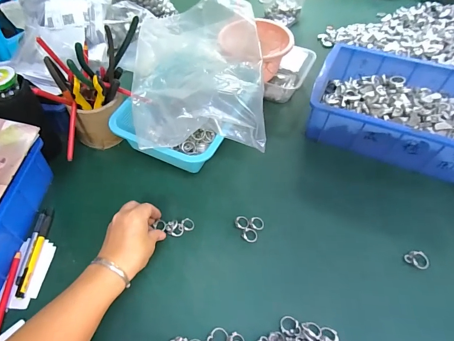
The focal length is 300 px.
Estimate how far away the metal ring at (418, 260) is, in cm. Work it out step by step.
Edge pixels: (404, 254), (429, 266)
Actual span parallel to the image plane ≈ 3.8 cm
Span in the image = √((429 - 404)² + (266 - 254)²) = 28 px
Distance from the camera = focal length × actual span / span in the image = 300 × 3.8 / 28 = 40.7 cm
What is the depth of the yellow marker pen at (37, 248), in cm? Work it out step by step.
Edge pixels: (50, 210), (18, 297)
Actual span parallel to the image plane ≈ 13.9 cm
Span in the image = √((50 - 18)² + (297 - 210)²) = 93 px
Distance from the camera = focal length × actual span / span in the image = 300 × 13.9 / 93 = 44.8 cm
